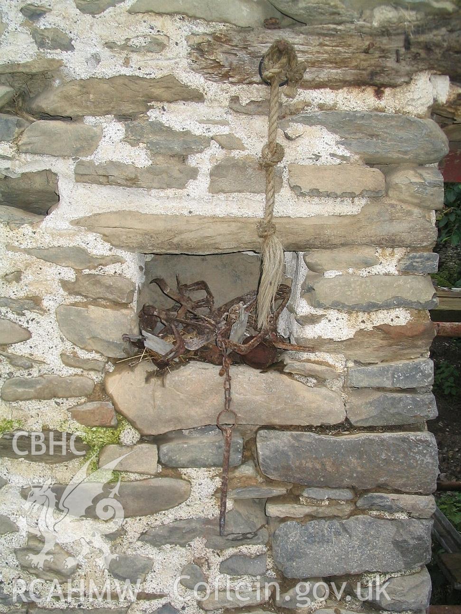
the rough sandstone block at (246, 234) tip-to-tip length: 0.93 m
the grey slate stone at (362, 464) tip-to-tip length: 0.47 m
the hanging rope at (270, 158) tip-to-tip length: 0.71 m
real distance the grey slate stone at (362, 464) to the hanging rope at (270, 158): 0.82 m
